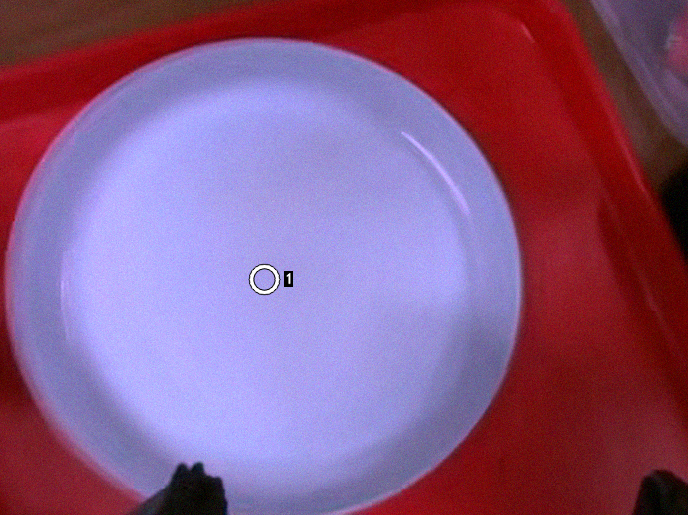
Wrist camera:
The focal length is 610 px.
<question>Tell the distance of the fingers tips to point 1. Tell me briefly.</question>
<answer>My estimate: 16 cm.</answer>
